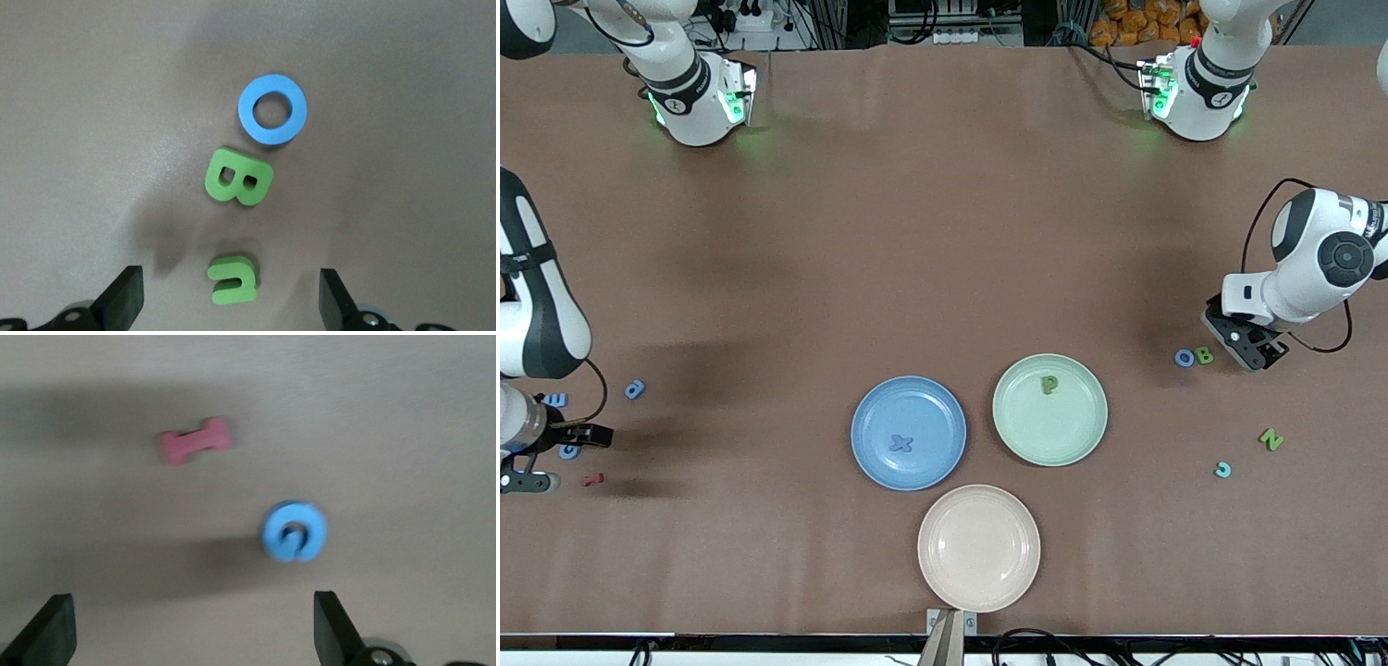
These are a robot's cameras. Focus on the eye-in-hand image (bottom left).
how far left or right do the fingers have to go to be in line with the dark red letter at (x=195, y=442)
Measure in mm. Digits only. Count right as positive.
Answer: -2
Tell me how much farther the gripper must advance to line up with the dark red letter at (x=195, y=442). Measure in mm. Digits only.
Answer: 44
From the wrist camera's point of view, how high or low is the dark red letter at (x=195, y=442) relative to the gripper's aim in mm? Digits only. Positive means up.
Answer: +59
